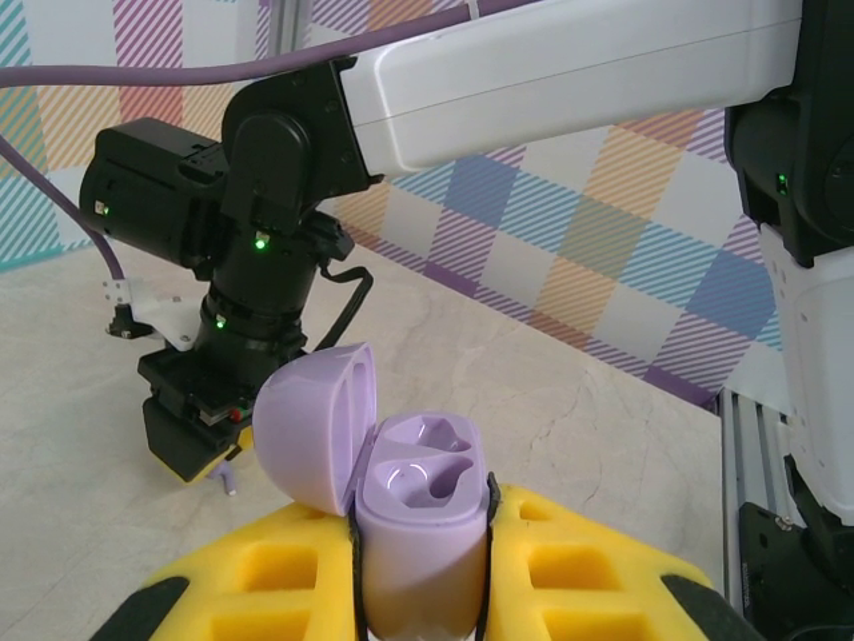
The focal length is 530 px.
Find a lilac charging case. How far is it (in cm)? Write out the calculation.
Location: (414, 470)
Opposite edges: (307, 355), (478, 610)
Apparent size = √((478 − 307)² + (610 − 355)²) = 307 px
Actual size ≈ 4.5 cm
Distance from the camera = focal length × actual size ÷ apparent size = 530 × 4.5 ÷ 307 = 7.8 cm
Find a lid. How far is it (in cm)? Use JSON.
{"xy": [315, 406], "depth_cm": 7.1}
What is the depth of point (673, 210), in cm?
62.5
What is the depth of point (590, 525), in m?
0.07
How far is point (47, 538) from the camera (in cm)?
31.9
